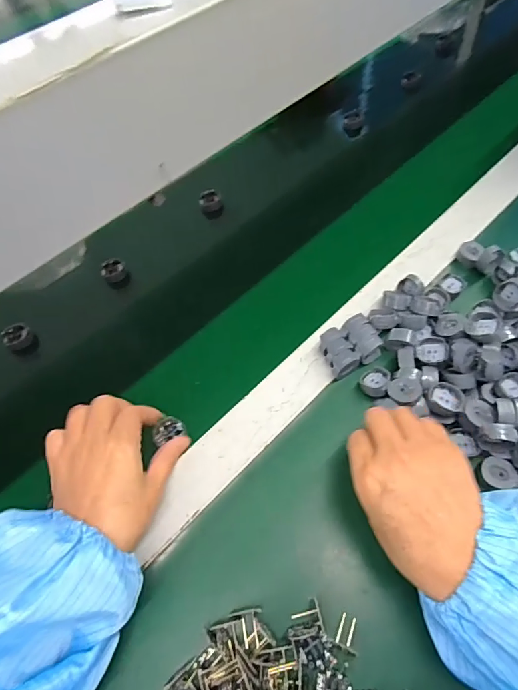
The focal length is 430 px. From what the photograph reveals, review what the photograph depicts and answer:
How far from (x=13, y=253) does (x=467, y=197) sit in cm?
52.8

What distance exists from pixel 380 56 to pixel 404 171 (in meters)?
0.676

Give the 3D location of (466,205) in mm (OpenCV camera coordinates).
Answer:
(256, -172, 524)

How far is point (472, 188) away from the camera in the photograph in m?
0.538

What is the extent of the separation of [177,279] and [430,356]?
2.211ft

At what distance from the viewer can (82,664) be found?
0.263 metres

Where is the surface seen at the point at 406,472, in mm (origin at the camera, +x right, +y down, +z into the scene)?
(97, 84, 280)

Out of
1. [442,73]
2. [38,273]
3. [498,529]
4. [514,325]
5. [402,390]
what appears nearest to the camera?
[498,529]

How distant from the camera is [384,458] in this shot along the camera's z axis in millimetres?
291

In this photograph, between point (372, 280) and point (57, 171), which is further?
point (372, 280)

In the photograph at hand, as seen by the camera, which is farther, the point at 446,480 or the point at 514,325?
the point at 514,325

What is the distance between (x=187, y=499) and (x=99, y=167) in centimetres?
27.6

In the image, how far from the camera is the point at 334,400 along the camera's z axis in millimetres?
400

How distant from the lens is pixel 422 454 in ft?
0.948

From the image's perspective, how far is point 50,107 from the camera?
0.486ft

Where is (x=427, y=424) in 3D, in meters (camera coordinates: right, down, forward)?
(0.126, 0.059, 0.318)

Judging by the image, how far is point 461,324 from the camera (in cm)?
39.7

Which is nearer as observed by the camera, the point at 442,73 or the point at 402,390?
the point at 402,390

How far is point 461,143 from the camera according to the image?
593mm

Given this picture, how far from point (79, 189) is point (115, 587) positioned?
24.0 cm

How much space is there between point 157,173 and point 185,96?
1.46 inches

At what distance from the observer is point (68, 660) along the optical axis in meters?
0.267

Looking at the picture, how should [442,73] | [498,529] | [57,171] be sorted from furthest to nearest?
[442,73], [498,529], [57,171]
